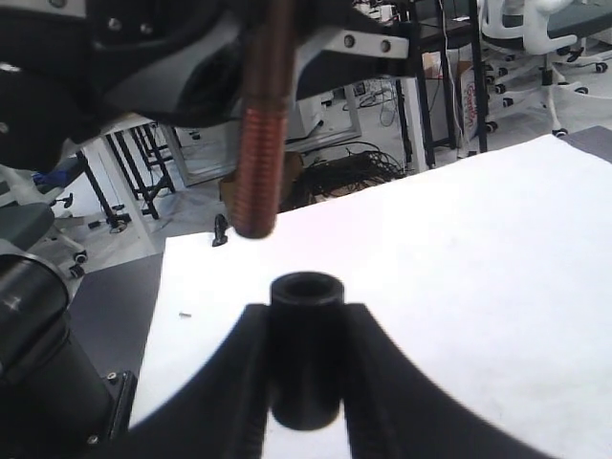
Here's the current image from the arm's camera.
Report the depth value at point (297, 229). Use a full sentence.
The range from the camera to point (297, 229) is 64.9 cm.
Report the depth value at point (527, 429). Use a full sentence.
The range from the camera to point (527, 429) is 32.6 cm.
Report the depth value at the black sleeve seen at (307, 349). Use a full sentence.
The range from the camera to the black sleeve seen at (307, 349) is 10.3 cm.
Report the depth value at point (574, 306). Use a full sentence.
The range from the camera to point (574, 306) is 41.1 cm.
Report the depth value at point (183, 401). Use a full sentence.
The range from the camera to point (183, 401) is 7.4 cm.
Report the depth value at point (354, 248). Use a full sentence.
The range from the camera to point (354, 248) is 57.4 cm.
